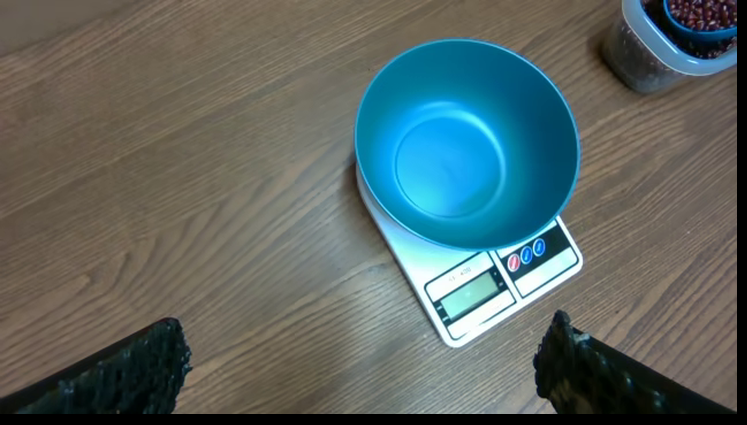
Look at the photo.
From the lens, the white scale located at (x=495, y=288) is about 331 millimeters away.
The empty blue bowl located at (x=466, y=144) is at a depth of 340 millimeters.
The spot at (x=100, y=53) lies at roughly 389 millimeters from the camera.
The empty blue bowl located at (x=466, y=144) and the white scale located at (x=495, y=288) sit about 131 millimeters from each other.
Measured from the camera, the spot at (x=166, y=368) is 88 millimeters away.
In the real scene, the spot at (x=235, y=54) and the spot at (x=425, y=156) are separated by 233 millimeters, point to point.
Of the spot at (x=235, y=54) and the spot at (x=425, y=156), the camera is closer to the spot at (x=425, y=156).
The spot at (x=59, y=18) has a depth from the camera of 392 millimeters.
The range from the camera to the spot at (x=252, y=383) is 317 millimeters.
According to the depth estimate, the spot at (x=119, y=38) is 394 millimeters from the camera.
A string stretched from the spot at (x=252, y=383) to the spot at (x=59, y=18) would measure 424 millimeters.
